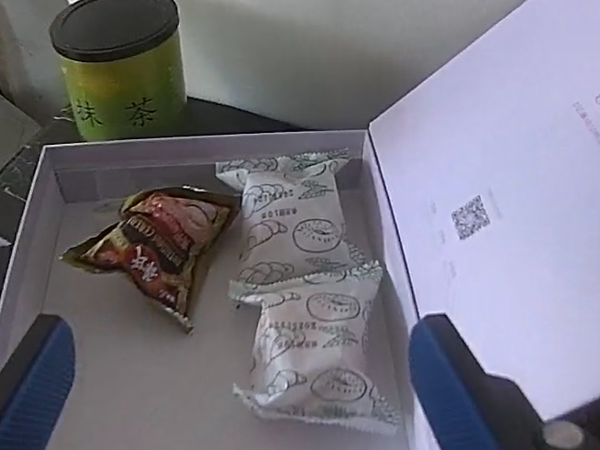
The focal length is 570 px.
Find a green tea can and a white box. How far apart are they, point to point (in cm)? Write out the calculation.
Green tea can: at (118, 62), depth ≈ 33.6 cm
White box: at (210, 443), depth ≈ 28.0 cm
Difference in the image plane ≈ 22.1 cm
Depth difference = 33.6 - 28.0 = 5.6 cm
Distance = √(difference in the image plane² + depth difference²) = √(22.1² + 5.6²) = 22.8 cm
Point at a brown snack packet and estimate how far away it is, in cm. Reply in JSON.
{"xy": [160, 250], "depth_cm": 32.6}
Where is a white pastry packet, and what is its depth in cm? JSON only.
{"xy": [306, 296], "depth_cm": 29.6}
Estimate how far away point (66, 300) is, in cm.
34.7
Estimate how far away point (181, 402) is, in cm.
29.7
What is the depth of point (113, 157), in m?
0.379
